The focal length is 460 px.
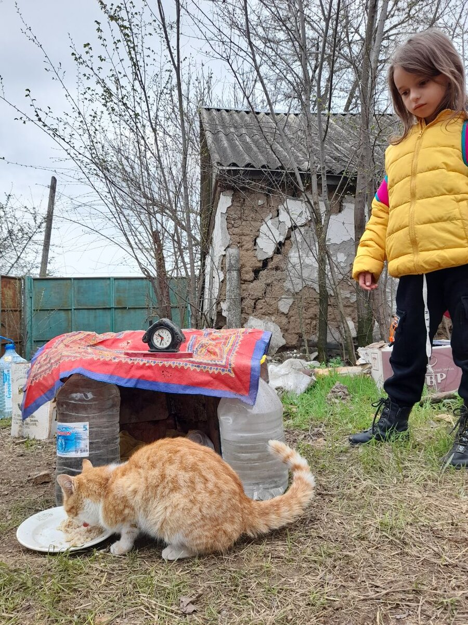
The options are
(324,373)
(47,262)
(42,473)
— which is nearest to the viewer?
(42,473)

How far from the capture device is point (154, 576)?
5.73 ft

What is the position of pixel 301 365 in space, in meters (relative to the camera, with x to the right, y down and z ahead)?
(0.81, 0.63, 5.47)

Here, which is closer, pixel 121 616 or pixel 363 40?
pixel 121 616

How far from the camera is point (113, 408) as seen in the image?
259 centimetres

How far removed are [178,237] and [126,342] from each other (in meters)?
2.60

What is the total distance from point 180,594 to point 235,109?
27.9 ft

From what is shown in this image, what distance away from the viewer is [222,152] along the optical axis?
697 cm

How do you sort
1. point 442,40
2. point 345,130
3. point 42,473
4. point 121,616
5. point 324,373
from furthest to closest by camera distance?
point 345,130 → point 324,373 → point 42,473 → point 442,40 → point 121,616

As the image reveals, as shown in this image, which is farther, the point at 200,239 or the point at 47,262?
the point at 47,262

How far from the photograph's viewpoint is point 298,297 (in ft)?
22.2

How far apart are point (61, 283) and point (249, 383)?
10.4m

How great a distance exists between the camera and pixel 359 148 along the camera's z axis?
17.7ft

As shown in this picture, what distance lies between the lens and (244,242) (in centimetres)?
682

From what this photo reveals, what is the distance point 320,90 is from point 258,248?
8.23 ft

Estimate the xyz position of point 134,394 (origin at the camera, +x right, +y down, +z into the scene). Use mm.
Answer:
(-714, 591, 3285)

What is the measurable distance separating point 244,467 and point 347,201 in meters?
5.45

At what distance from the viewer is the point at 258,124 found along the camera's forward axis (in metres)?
5.07

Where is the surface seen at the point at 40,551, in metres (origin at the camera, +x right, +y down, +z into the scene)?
(-0.83, 1.03, 1.96)

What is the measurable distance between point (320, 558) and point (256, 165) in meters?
5.64

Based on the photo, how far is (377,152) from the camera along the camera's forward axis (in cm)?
563

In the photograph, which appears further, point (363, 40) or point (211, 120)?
point (211, 120)

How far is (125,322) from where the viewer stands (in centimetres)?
1186
